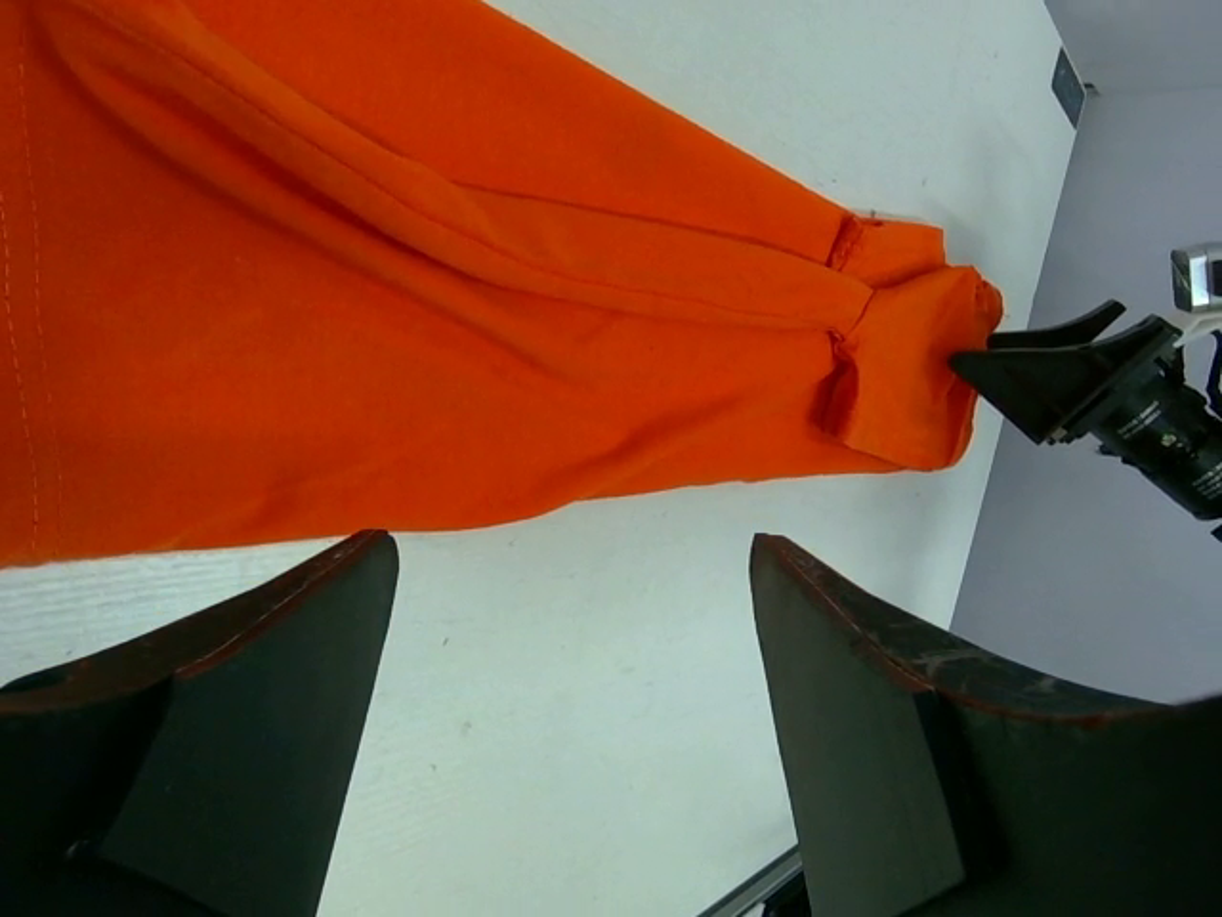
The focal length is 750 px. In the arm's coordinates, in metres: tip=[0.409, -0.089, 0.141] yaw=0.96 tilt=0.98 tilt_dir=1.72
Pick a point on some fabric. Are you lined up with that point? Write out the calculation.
Fabric: at (371, 262)
Where the gripper would land, going straight down: (296, 449)
Offset right in the image ≈ 0.024 m
Offset up in the image ≈ 0.055 m
Image right, in the arm's axes = (cos(yaw), sin(yaw)) = (cos(0.96), sin(0.96)) = (0.574, 0.819)
Image up, in the arm's axes = (-sin(yaw), cos(yaw)) = (-0.819, 0.574)
Move = offset right × image right + offset up × image up = 0.024 × (0.574, 0.819) + 0.055 × (-0.819, 0.574) = (-0.031, 0.051) m
Goal = tip + move = (0.409, -0.089) + (-0.031, 0.051) = (0.378, -0.038) m
Length of the move = √((-0.031)² + 0.051²) = 0.060 m
Lined up (within 0.02 m)? 0.060 ≥ 0.02, so no
